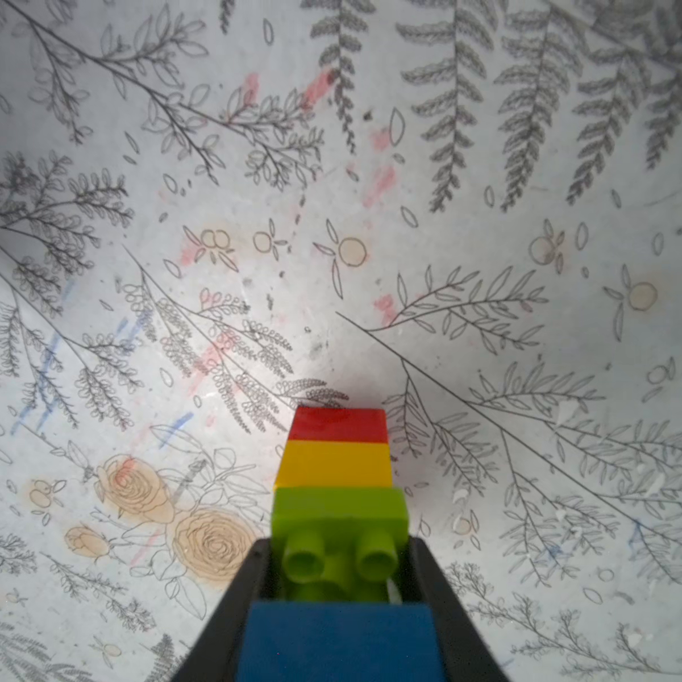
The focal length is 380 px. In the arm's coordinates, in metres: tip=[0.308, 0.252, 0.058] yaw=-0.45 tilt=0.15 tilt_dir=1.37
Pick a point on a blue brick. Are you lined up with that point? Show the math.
Blue brick: at (339, 640)
Where the gripper would land: (340, 558)
Gap right in the picture ≈ 0.000 m
Gap up in the picture ≈ 0.013 m, after correcting for the viewing angle (in raw pixels, the point is below the landing spot)
Picture right, in the arm's axes = (cos(yaw), sin(yaw)) = (cos(-0.45), sin(-0.45)) = (0.900, -0.435)
Picture up, in the arm's axes = (-sin(yaw), cos(yaw)) = (0.435, 0.900)
Move = gap right × picture right + gap up × picture up = 0.000 × (0.900, -0.435) + 0.013 × (0.435, 0.900) = (0.006, 0.012) m
New position = tip + move = (0.308, 0.252) + (0.006, 0.012) = (0.314, 0.264) m
Distance to move = √(0.006² + 0.012²) = 0.013 m
Lined up (within 0.02 m)? 0.013 < 0.02, so yes
